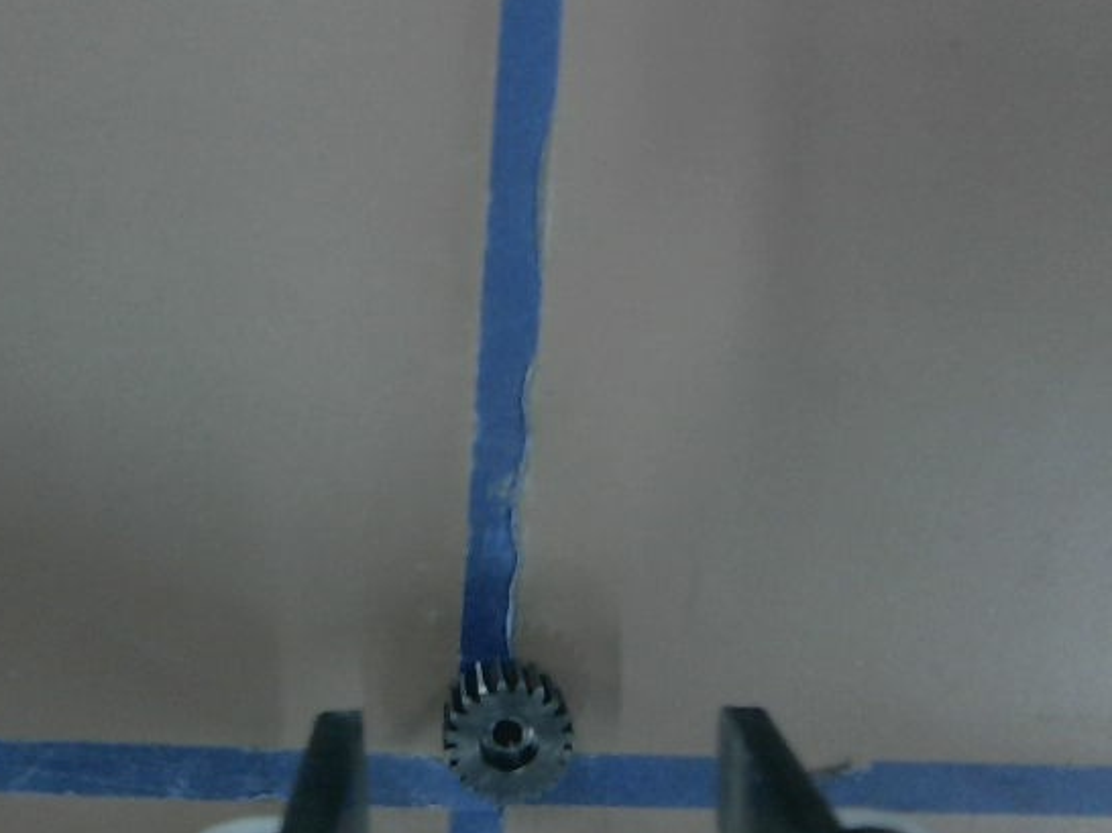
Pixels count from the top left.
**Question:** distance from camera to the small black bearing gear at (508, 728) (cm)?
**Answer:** That's 16.0 cm.

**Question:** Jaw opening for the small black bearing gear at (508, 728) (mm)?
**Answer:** roughly 22 mm

